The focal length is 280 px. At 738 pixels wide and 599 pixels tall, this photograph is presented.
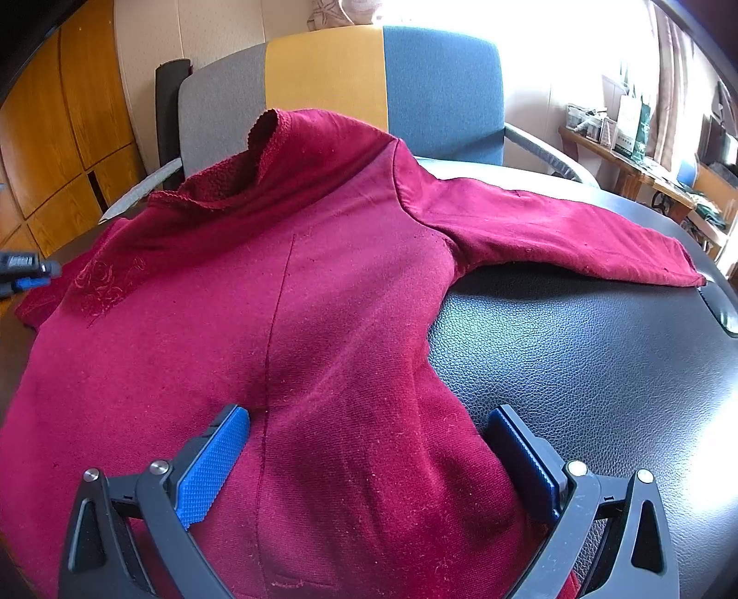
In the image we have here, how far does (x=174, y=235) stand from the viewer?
16.9 cm

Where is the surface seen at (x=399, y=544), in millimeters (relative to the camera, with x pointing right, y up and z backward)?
(10, -70, -69)

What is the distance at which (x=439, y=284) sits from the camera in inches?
5.42

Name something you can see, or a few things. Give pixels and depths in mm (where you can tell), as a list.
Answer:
- chairs [438,87]: 608 mm
- black table [599,368]: 117 mm
- embroidered rose [101,281]
- red sweater [322,295]: 140 mm

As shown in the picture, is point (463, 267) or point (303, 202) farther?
point (303, 202)

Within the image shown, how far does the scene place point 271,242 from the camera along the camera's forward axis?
7.06 inches

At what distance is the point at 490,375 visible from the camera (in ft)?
0.399

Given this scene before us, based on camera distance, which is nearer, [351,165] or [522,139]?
[351,165]

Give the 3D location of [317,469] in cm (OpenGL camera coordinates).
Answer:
(-1.8, -5.2, -8.9)

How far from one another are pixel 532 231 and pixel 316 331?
0.155 m

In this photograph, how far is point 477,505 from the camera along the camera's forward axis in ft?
0.249

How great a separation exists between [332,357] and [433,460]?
0.190 feet

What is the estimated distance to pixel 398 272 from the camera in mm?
141

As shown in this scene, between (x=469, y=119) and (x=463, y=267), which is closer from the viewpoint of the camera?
(x=463, y=267)

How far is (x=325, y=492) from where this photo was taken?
0.084 metres

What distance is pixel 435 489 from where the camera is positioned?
0.081 meters

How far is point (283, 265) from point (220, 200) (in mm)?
77

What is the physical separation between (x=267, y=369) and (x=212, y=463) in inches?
2.05
